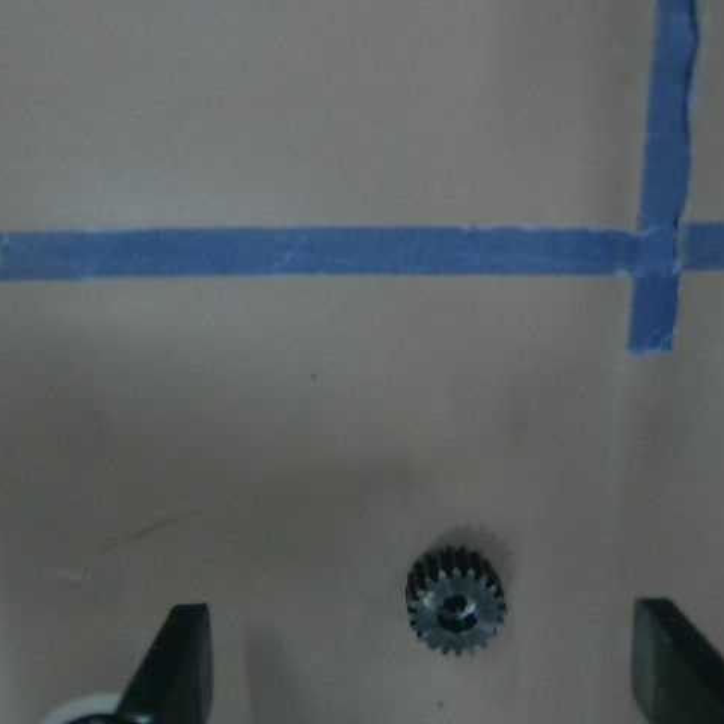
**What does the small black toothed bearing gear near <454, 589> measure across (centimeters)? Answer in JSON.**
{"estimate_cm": 2.2}

